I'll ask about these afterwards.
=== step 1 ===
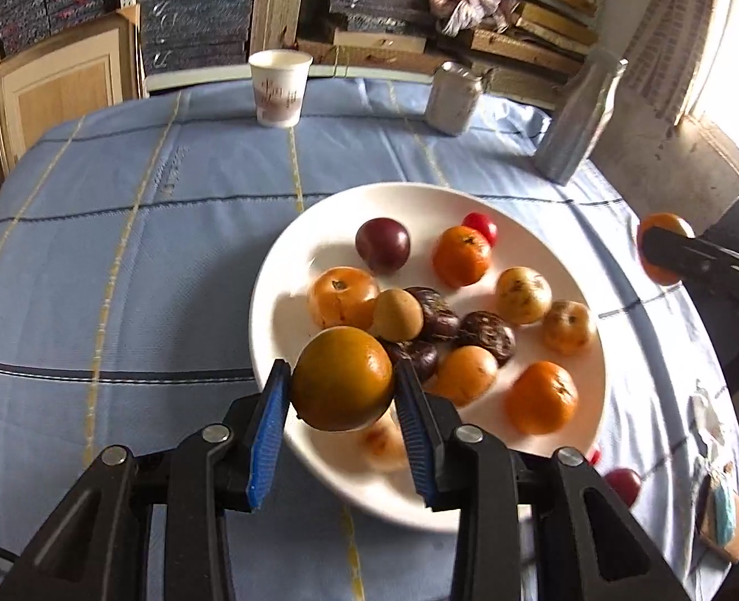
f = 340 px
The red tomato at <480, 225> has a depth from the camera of twenty-six centimetres.
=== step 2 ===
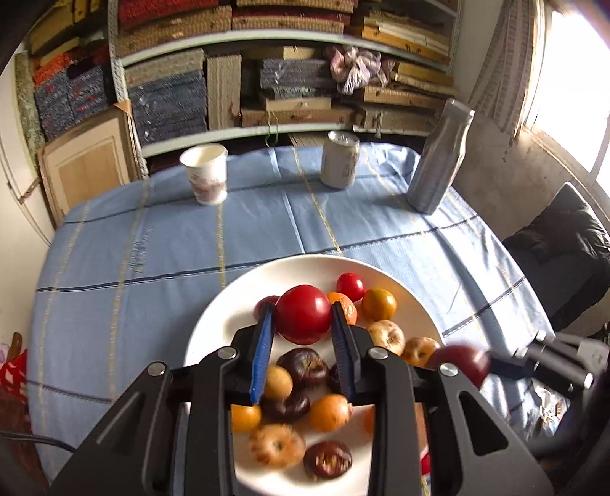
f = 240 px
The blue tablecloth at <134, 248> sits twenty-nine centimetres from the camera.
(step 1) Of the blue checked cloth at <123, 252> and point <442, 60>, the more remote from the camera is point <442, 60>.
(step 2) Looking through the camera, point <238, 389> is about six centimetres away.
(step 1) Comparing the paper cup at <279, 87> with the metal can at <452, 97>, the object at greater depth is the metal can.
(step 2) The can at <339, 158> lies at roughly thirty-six centimetres from the camera.
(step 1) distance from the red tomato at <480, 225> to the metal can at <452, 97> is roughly twenty-two centimetres
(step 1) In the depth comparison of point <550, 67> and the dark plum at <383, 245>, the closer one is the dark plum at <383, 245>.
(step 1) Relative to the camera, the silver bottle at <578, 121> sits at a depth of thirty-four centimetres.
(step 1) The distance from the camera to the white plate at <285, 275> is twenty-one centimetres.
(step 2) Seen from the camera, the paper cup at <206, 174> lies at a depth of thirty-one centimetres.
